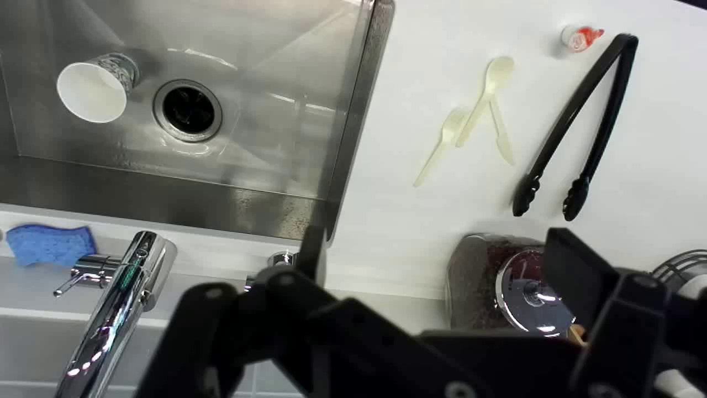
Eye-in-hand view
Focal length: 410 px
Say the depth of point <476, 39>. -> About 54.3 cm
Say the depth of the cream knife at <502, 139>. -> About 62.9 cm
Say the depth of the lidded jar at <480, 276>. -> About 65.3 cm
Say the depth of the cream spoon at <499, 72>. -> About 56.9 cm
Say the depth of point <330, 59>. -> About 70.1 cm
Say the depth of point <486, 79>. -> About 57.3 cm
